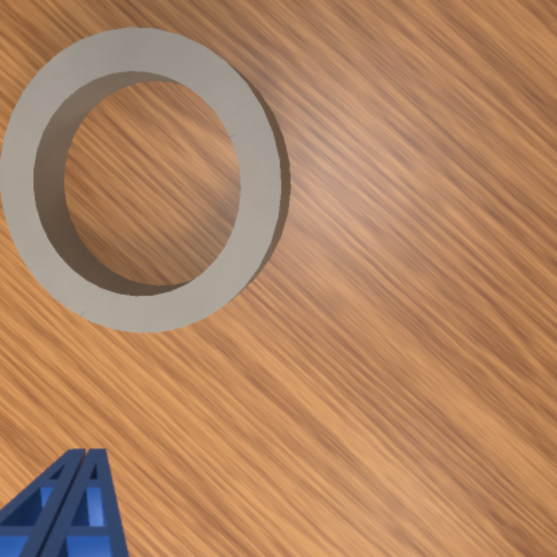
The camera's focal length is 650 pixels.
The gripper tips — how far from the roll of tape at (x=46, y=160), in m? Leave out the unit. 0.131
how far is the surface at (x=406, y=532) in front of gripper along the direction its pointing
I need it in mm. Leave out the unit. 81
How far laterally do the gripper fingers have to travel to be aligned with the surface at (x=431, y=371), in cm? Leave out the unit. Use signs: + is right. 10.7
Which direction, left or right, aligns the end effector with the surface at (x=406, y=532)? right
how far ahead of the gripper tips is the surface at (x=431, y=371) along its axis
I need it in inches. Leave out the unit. 3.4
